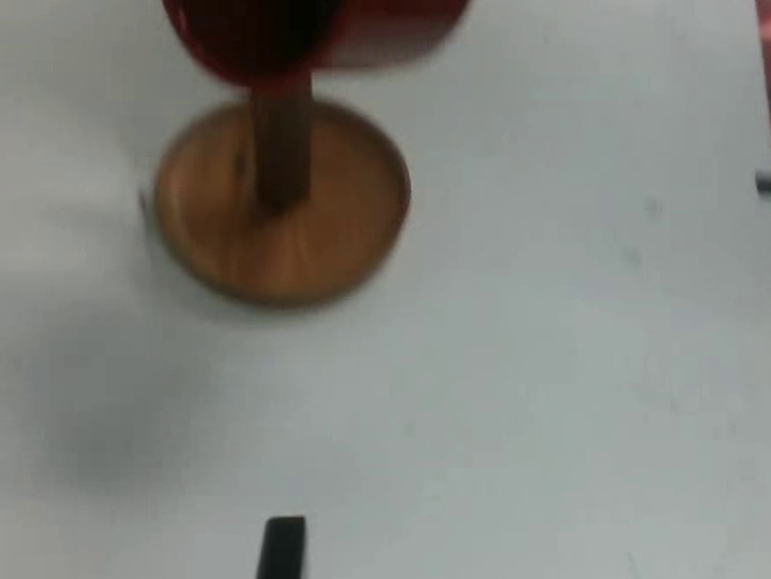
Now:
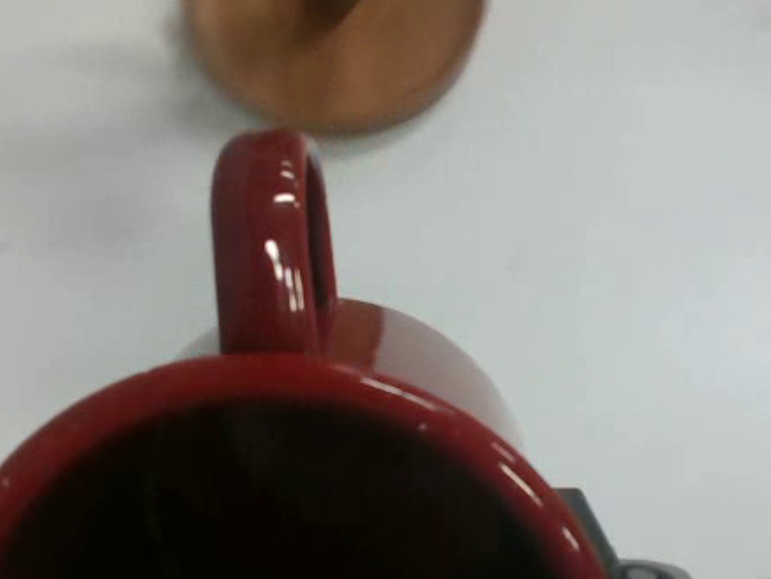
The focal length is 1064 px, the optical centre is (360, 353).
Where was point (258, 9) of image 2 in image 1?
[218, 200]
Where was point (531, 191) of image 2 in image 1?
[432, 368]
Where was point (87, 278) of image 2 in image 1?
[36, 398]
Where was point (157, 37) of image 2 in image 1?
[129, 212]
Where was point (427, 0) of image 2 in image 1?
[359, 210]
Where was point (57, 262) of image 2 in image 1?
[11, 382]
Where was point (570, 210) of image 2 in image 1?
[463, 387]
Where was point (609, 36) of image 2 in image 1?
[504, 256]
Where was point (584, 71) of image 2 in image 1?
[483, 280]
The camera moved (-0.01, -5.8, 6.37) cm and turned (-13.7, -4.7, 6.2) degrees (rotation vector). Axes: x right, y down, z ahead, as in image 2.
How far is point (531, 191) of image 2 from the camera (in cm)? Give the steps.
Same point in image 1: (432, 368)
Lens distortion: small
Corrected for the turn = (432, 368) rotated by (13.7, 4.7, -6.2) degrees = (511, 96)
Shift in y = 96 - 191 = -95 px
Pixels from centre = 96 - 353 = -257 px
Depth = (focal length × move down - pixels from centre × move ahead) / shift = (1064 × (-5.8) - (-257) × 6.37) / (-95) = (-6171.2 - (-1637.09)) / (-95) = -4534.11 / (-95) = 47.7 cm
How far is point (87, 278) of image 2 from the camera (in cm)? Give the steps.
Same point in image 1: (36, 398)
Lens distortion: small
Corrected for the turn = (36, 398) rotated by (13.7, 4.7, -6.2) degrees = (118, 173)
Shift in y = 173 - 278 = -105 px
Pixels from centre = 173 - 353 = -180 px
Depth = (focal length × move down - pixels from centre × move ahead) / shift = (1064 × (-5.8) - (-180) × 6.37) / (-105) = (-6171.2 - (-1146.6)) / (-105) = -5024.6 / (-105) = 47.9 cm
